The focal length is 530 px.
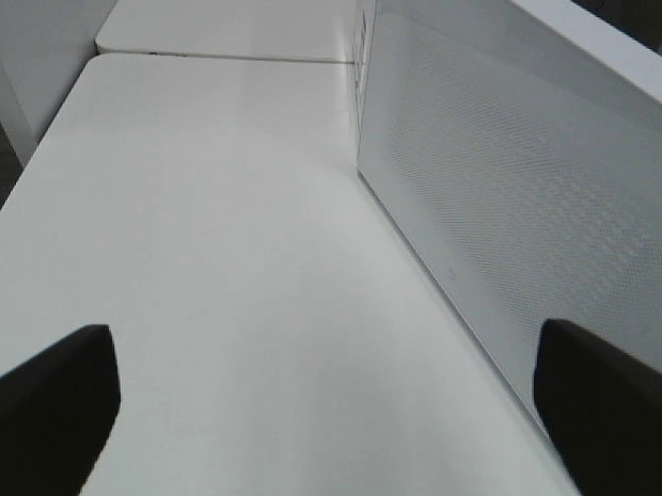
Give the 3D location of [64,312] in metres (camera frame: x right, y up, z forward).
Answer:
(-0.210, -0.050, 0.422)

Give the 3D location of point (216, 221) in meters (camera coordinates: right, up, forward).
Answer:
(-0.108, 0.025, 0.496)

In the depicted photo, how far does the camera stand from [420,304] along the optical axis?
0.447 meters

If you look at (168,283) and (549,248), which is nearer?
(549,248)

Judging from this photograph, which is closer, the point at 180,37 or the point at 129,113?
the point at 129,113

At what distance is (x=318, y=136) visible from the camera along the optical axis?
589 millimetres

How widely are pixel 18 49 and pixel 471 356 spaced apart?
0.515 metres

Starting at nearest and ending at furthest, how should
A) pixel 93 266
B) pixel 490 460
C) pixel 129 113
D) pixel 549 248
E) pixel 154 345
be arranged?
1. pixel 549 248
2. pixel 490 460
3. pixel 154 345
4. pixel 93 266
5. pixel 129 113

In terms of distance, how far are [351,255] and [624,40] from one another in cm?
27.6

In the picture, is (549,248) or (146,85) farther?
(146,85)

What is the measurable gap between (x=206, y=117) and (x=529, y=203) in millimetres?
403

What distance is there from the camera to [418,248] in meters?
0.474

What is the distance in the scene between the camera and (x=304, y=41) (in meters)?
0.730

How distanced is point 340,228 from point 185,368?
7.44 inches

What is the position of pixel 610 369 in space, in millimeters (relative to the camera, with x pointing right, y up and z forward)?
(50, -22, 96)

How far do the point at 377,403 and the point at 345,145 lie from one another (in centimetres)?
29.8

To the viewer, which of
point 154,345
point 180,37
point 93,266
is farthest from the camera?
point 180,37

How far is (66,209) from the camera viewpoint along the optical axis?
1.623 feet

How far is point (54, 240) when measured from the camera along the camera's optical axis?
1.540 feet

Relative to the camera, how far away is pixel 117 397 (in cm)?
12.3

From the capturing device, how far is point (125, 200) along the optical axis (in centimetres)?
50.7

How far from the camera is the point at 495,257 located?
372mm

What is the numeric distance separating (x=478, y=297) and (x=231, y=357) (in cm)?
19.4
